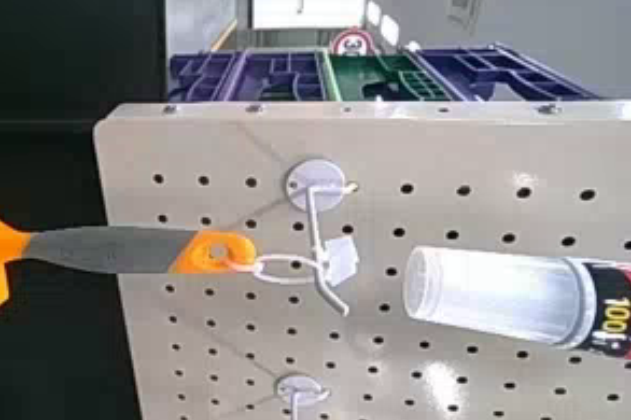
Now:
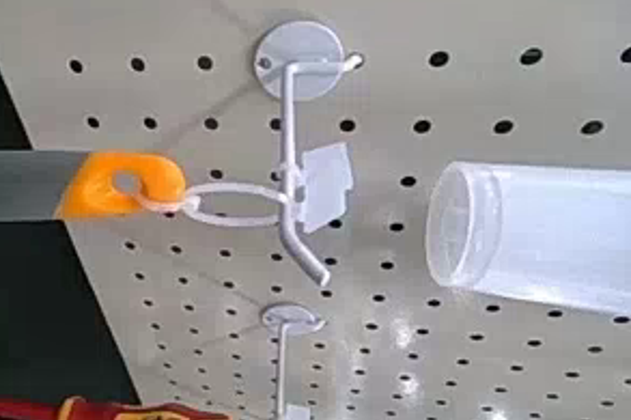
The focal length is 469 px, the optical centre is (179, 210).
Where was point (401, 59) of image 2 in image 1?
[383, 187]
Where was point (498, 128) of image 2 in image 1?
[449, 235]
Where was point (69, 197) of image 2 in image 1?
[182, 258]
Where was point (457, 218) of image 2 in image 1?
[420, 278]
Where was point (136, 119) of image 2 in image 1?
[196, 218]
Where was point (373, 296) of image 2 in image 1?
[368, 367]
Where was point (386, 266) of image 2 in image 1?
[378, 340]
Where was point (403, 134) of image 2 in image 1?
[386, 237]
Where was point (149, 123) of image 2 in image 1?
[205, 221]
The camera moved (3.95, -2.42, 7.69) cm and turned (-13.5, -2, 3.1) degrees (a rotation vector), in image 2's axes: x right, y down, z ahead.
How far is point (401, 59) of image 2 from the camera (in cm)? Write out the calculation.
Same point in image 1: (383, 187)
Lens distortion: small
Corrected for the turn = (383, 187) rotated by (13.5, 2, -3.1) degrees = (408, 59)
Parallax in x = 408 − 401 = 7 px, too small to triangulate
Depth by eye ≈ 17.1 cm
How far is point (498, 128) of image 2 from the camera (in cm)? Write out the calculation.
Same point in image 1: (449, 235)
Lens distortion: small
Corrected for the turn = (449, 235) rotated by (13.5, 2, -3.1) degrees = (475, 107)
Parallax in x = 475 − 498 = -23 px
Pixels from centre = 475 − 179 = 296 px
Depth = (focal length × move right − pixels from centre × move ahead) ÷ parallax = (469 × 3.95 − 296 × 7.69) ÷ (-23) = (1852.55 − 2276.24) ÷ (-23) = -423.69 ÷ (-23) = 18.4 cm
